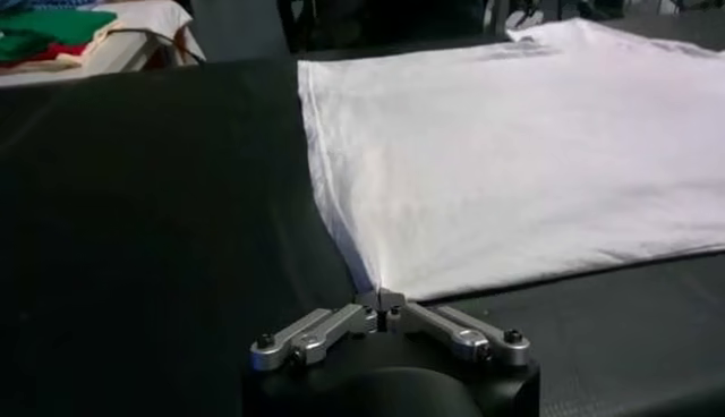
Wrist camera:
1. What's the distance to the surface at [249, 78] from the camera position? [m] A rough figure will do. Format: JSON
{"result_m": 0.52}
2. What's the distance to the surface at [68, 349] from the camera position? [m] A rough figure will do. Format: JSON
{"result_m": 0.22}
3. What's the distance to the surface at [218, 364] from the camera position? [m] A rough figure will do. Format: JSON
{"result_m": 0.21}
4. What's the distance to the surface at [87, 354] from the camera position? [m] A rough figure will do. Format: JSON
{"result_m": 0.22}
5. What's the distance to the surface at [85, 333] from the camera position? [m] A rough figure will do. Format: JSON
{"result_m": 0.23}
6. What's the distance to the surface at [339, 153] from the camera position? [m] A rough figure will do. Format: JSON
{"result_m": 0.36}
